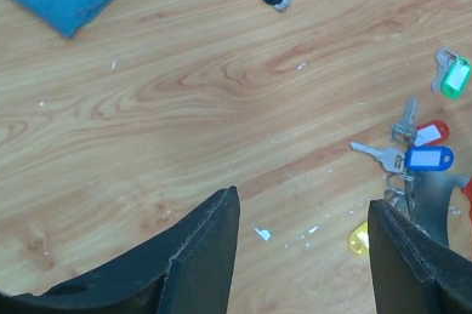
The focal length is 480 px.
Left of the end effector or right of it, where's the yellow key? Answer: right
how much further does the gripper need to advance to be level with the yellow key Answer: about 0.119 m
